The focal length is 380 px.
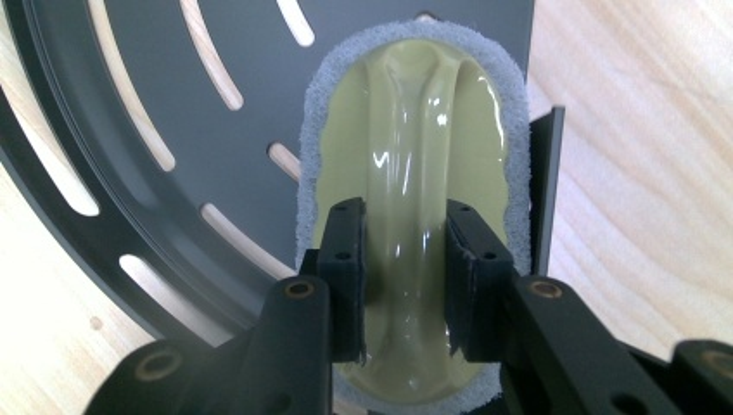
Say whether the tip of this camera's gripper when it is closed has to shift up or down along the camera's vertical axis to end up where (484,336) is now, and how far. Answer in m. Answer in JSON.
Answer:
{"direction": "down", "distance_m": 0.021}

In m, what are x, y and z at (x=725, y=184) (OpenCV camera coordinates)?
(0.144, -0.009, 0.150)

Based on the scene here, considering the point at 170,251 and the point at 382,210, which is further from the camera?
the point at 170,251

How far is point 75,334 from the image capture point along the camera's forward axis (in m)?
0.174

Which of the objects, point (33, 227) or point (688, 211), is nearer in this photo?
point (688, 211)

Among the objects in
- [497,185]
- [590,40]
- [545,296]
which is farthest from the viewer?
[590,40]

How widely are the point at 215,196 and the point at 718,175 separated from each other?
208 millimetres

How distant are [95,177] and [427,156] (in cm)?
15.2

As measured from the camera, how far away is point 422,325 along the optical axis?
0.298 ft

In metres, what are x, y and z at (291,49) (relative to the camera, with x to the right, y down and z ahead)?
(-0.031, -0.067, 0.158)

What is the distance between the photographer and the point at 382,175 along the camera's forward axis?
9.2 cm

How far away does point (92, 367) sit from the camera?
17.5cm

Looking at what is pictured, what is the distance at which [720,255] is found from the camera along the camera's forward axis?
0.152m

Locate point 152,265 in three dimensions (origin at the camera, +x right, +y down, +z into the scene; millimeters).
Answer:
(-93, 26, 163)

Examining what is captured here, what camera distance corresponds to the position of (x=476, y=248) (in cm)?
7.9

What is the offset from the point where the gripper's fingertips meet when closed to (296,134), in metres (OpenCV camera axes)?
(-0.038, -0.038, 0.047)

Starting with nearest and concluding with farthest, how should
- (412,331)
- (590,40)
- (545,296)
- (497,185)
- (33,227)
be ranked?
(545,296) < (412,331) < (497,185) < (590,40) < (33,227)

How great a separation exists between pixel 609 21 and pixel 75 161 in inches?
9.09

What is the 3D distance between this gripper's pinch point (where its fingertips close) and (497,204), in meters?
0.034

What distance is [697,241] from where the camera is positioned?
152mm

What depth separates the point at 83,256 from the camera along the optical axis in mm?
129

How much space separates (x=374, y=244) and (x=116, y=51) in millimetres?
152

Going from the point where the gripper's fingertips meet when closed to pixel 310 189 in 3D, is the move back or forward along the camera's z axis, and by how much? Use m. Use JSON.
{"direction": "forward", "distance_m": 0.039}

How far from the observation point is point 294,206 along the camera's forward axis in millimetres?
162

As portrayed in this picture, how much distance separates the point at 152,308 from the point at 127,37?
0.382 ft

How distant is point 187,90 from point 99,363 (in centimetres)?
13.3

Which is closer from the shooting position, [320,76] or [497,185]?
[497,185]
